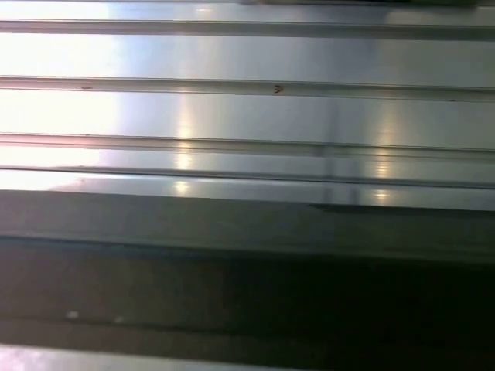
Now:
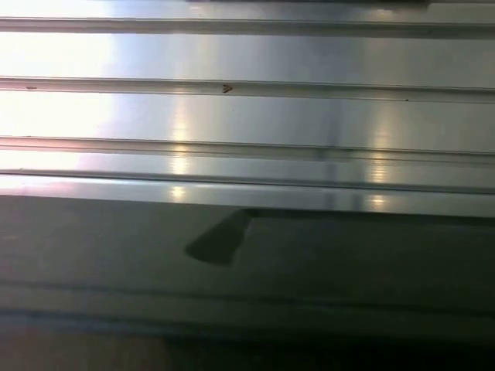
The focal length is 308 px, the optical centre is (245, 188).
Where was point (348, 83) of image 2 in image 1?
[397, 84]
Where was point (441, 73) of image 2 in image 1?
[487, 74]
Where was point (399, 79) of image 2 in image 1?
[446, 81]
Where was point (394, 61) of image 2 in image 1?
[441, 63]
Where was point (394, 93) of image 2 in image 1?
[441, 94]
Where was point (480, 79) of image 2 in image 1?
out of view
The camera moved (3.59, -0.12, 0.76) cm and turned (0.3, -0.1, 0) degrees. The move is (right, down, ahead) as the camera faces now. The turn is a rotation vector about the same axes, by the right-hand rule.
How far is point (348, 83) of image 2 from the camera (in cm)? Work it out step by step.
Match in image 1: (397, 84)
Lens distortion: small
With the camera's turn undone = (397, 84) rotated by (-0.3, 0.1, 0) degrees = (397, 86)
Shift in x = 397 - 348 = 49 px
Pixels from centre = 397 - 245 = 152 px
Depth = (focal length * move right - pixels from centre * move ahead) / shift = (308 * 3.59 - 152 * 0.76) / 49 = (1105.72 - 115.52) / 49 = 990.2 / 49 = 20.2 cm
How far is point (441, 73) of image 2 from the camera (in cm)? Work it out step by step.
Match in image 1: (487, 74)
Lens distortion: small
With the camera's turn undone = (487, 74) rotated by (-0.3, 0.1, 0) degrees = (487, 76)
Shift in x = 487 - 441 = 46 px
Pixels from centre = 487 - 245 = 242 px
Depth = (focal length * move right - pixels from centre * move ahead) / shift = (308 * 3.59 - 242 * 0.76) / 46 = (1105.72 - 183.92) / 46 = 921.8 / 46 = 20.0 cm
